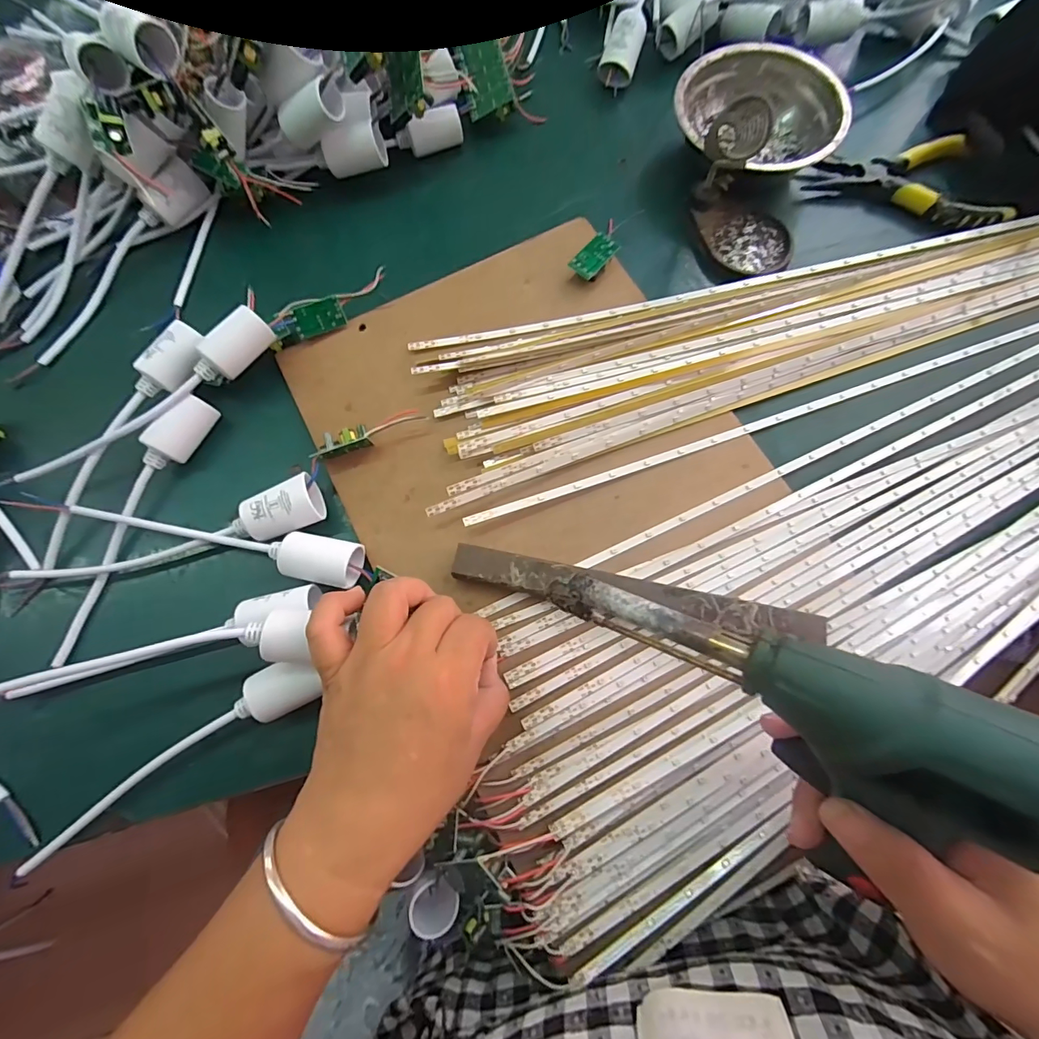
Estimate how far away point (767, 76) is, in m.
0.344
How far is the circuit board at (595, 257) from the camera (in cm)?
34.2
